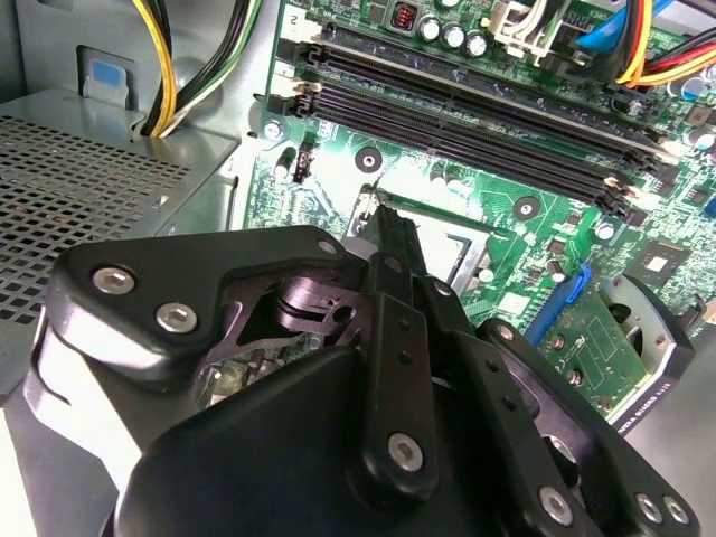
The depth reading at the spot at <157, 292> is 0.074 meters.
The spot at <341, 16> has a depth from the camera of 0.165 meters.
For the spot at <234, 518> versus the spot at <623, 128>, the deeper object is the spot at <623, 128>.
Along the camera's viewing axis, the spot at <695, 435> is 0.239 meters out.
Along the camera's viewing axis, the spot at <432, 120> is 0.179 meters out.
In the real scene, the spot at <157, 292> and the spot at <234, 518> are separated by 0.038 meters, point to point.
